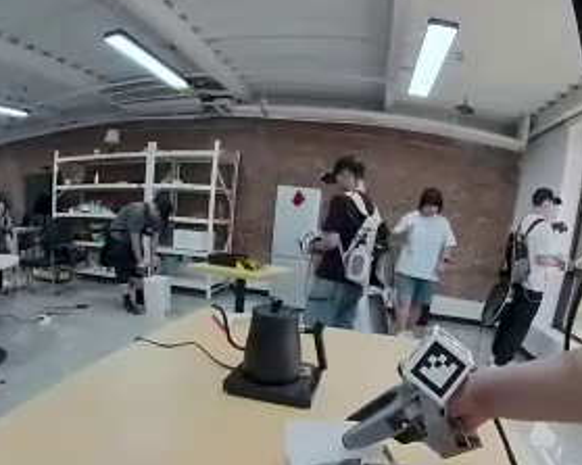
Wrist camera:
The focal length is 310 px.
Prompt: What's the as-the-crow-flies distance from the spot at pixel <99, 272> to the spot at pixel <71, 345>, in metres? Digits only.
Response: 2.29

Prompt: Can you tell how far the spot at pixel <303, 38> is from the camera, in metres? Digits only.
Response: 2.99

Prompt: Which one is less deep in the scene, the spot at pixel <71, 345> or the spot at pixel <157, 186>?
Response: spot at pixel <71, 345>

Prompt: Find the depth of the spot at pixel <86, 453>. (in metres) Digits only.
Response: 0.40

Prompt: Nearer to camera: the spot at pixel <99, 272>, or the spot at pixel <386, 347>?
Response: spot at pixel <386, 347>

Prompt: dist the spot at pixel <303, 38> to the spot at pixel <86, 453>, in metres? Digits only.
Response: 3.43

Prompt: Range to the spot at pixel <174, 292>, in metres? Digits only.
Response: 4.28

